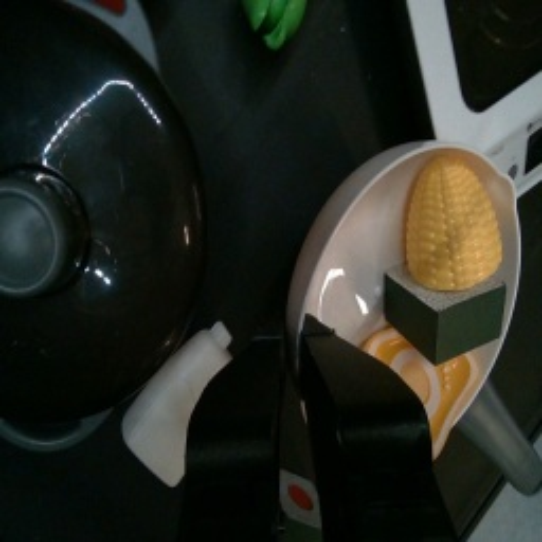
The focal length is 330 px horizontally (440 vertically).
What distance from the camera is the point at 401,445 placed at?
71 millimetres

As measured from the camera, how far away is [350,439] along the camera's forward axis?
0.071 m
